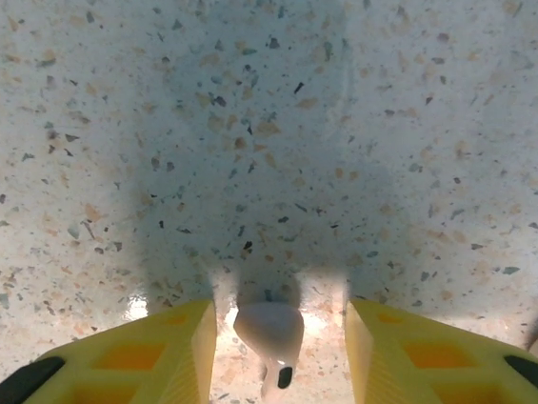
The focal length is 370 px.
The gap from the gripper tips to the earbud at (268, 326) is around 0.4 inches.
